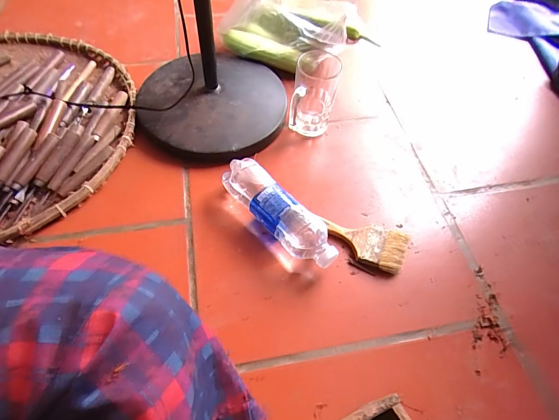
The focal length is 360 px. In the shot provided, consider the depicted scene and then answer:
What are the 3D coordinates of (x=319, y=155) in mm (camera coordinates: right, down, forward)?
(73, -98, 652)

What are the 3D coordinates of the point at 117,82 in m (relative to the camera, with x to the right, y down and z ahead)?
(-0.327, -0.258, 0.728)

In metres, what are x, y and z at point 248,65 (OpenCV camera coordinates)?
(-0.063, -0.288, 0.721)

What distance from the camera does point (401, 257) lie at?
525 millimetres

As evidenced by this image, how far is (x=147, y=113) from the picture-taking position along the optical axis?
2.026ft

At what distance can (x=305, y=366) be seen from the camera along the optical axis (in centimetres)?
44.2

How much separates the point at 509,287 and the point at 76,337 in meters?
0.546

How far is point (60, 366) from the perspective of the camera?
0.831 feet

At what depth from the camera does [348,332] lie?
470mm

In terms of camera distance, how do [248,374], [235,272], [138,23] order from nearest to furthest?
1. [248,374]
2. [235,272]
3. [138,23]

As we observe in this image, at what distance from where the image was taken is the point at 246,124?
0.622 metres

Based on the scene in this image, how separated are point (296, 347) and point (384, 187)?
1.000 ft

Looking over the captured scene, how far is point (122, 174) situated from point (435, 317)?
0.528 metres

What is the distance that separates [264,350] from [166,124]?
0.403m

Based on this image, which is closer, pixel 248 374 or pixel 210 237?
pixel 248 374

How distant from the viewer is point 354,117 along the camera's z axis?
70.7 cm

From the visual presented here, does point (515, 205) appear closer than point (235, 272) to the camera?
No

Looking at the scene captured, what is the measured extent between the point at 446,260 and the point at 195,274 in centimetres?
37.3

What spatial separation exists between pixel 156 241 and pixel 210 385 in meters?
0.243

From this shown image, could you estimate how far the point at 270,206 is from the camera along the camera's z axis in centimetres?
51.2

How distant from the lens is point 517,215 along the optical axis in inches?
23.37

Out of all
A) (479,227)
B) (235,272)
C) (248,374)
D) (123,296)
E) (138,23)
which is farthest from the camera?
(138,23)

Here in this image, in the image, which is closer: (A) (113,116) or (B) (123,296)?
(B) (123,296)
